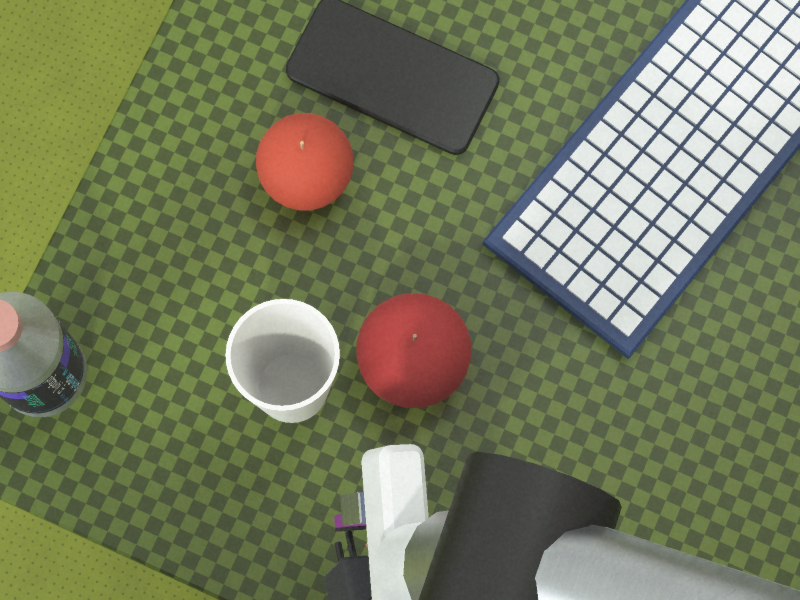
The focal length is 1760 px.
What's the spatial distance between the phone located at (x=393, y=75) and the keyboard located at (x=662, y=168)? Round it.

0.2 m

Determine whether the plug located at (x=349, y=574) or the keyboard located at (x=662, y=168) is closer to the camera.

the plug

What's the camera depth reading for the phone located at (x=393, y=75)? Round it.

1.3 m

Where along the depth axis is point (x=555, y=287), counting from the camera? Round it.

1.2 m

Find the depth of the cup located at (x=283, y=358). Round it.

1.2 m

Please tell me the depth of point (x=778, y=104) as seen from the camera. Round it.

1.3 m

